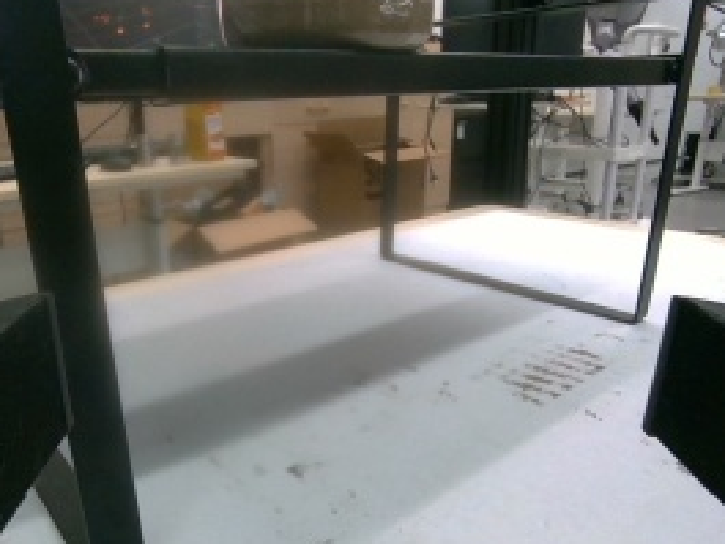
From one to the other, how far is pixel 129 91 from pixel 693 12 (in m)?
0.313

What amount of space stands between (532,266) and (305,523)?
13.21 inches

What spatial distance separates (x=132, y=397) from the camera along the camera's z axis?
271 millimetres

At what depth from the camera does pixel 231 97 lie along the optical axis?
0.157 metres

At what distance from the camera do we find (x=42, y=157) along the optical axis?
124 mm

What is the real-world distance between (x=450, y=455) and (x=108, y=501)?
0.435 feet

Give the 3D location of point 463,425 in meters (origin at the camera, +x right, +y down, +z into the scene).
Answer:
(0.042, 0.065, 0.257)

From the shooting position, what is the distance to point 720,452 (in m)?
0.081

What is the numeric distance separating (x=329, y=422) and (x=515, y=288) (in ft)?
0.714

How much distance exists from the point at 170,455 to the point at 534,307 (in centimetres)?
25.8

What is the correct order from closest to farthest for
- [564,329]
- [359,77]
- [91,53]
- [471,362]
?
[91,53] → [359,77] → [471,362] → [564,329]

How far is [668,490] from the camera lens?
8.67 inches

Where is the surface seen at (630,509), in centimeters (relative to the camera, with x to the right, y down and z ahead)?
(9.0, 8.1, 20.9)

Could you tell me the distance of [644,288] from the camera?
1.207ft

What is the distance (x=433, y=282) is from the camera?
0.442 meters

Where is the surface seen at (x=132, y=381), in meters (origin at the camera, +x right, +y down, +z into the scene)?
(-0.116, 0.055, 0.287)

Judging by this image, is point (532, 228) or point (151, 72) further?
point (532, 228)

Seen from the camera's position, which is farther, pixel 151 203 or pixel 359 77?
pixel 151 203

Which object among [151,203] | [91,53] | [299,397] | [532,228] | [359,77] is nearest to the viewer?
[91,53]

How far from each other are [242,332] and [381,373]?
96mm

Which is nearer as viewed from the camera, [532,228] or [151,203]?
[532,228]

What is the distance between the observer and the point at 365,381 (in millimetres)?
293

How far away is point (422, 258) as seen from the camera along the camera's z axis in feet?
1.649
